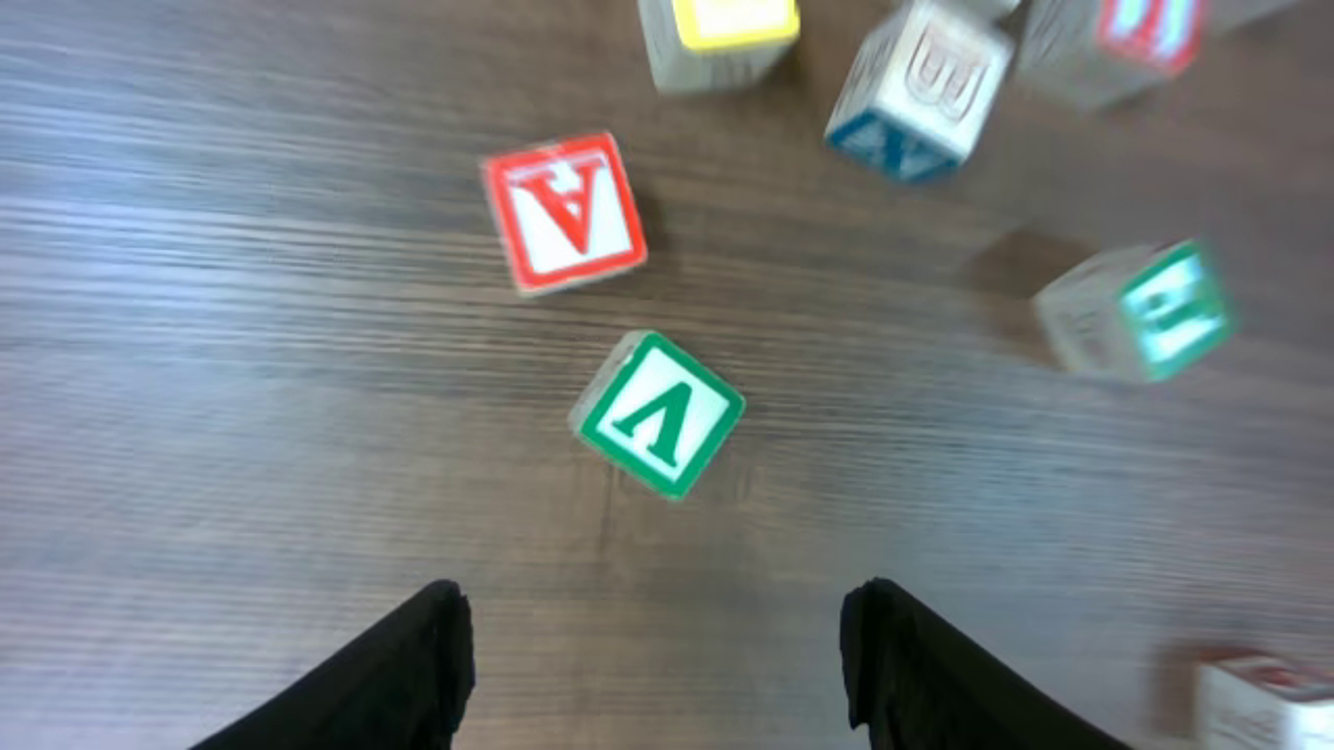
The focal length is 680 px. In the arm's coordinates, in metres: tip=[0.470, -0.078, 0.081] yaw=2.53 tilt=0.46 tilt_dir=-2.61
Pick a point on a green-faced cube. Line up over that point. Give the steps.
Green-faced cube: pixel (655, 415)
Spot straight below the gripper: (598, 487)
Offset right in the picture ≈ 0.011 m
Offset up in the picture ≈ 0.022 m
Picture right, in the arm's axes = (cos(yaw), sin(yaw)) = (cos(2.53), sin(2.53)) = (-0.819, 0.574)
Picture up, in the arm's axes = (-sin(yaw), cos(yaw)) = (-0.574, -0.819)
Move = offset right * picture right + offset up * picture up = 0.011 * (-0.819, 0.574) + 0.022 * (-0.574, -0.819) = (-0.022, -0.012) m
Target = tip + move = (0.470, -0.078) + (-0.022, -0.012) = (0.448, -0.090) m
Distance to move = sqrt((-0.022)^2 + (-0.012)^2) = 0.025 m
Already lined up (within 0.02 m)? 0.025 >= 0.02, so no
